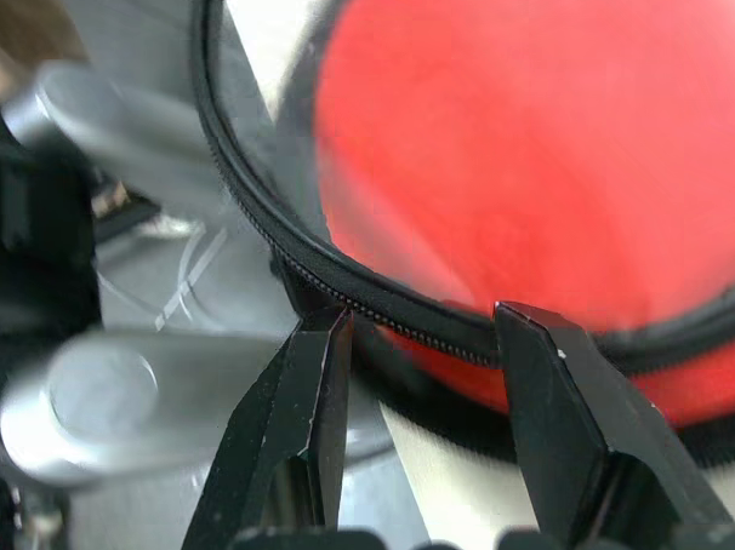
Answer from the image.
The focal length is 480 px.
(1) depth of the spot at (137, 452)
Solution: Roughly 27.0 centimetres
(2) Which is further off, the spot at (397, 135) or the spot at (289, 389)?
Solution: The spot at (397, 135)
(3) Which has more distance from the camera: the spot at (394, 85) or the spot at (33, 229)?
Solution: The spot at (33, 229)
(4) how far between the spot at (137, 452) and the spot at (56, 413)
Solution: Roughly 4.8 centimetres
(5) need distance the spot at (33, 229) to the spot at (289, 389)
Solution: Roughly 30.0 centimetres
